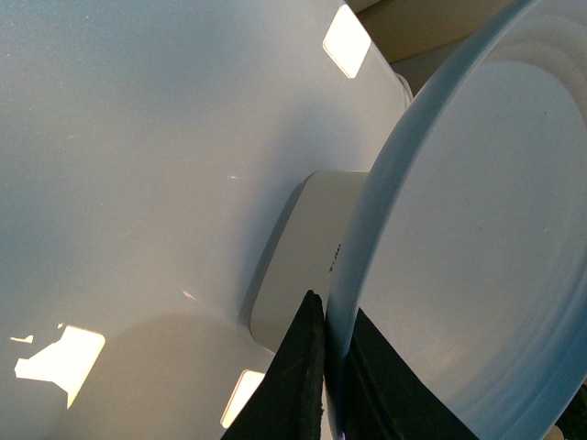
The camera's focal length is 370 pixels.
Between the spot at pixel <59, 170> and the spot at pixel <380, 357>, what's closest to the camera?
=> the spot at pixel <380, 357>
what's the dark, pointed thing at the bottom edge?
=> the gripper's fingers
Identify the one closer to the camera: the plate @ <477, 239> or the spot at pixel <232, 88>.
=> the plate @ <477, 239>
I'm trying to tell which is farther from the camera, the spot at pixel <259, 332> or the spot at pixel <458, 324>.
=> the spot at pixel <259, 332>
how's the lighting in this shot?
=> it's mostly dim and shadowy, with a few small patches of bright light on the surface.
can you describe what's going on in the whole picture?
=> a pale, round dish is tilted up close to the camera on the right, with dark gripper fingers at its edge near the bottom. behind it is a smooth grey surface with a flat, light-coloured piece with rounded corners and some bright spots of light.
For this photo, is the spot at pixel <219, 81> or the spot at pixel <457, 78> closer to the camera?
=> the spot at pixel <457, 78>
